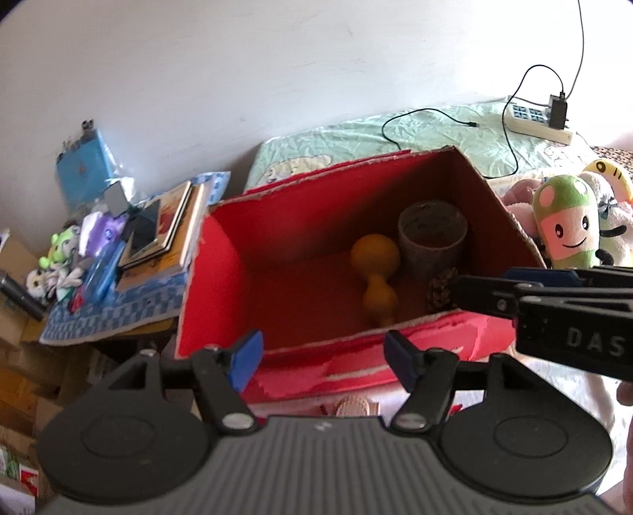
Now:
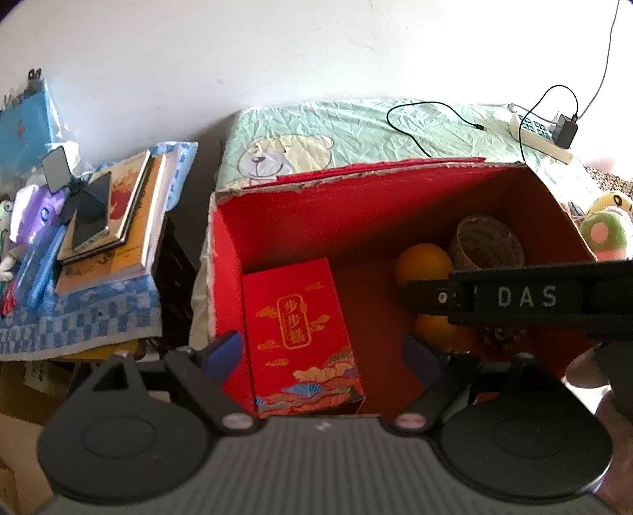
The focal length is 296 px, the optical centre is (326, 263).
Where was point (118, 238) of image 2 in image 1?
[163, 247]
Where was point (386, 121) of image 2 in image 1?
[381, 134]
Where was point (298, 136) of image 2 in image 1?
[305, 158]
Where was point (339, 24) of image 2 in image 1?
[327, 56]
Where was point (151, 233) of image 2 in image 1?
[189, 242]
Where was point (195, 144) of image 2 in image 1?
[228, 173]
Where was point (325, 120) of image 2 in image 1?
[328, 141]
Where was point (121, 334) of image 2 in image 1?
[162, 314]
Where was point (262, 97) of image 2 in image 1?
[278, 128]
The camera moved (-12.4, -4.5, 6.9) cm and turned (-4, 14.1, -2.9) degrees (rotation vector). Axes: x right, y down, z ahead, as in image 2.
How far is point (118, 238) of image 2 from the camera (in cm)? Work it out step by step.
Match in image 1: (163, 247)
Lens distortion: too large to triangulate
Depth by eye ≈ 32.7 cm
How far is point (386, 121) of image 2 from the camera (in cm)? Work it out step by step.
Match in image 1: (381, 134)
Lens distortion: too large to triangulate
Depth by eye ≈ 50.6 cm
